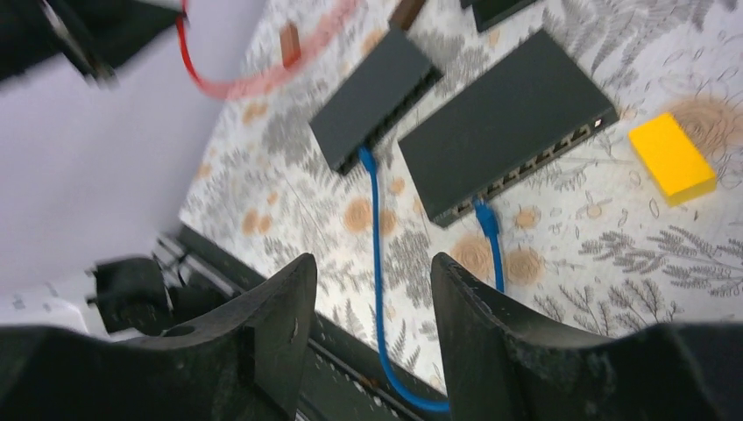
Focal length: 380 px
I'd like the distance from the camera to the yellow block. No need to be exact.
It's about 219 mm away.
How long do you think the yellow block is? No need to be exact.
Somewhere around 54 mm.
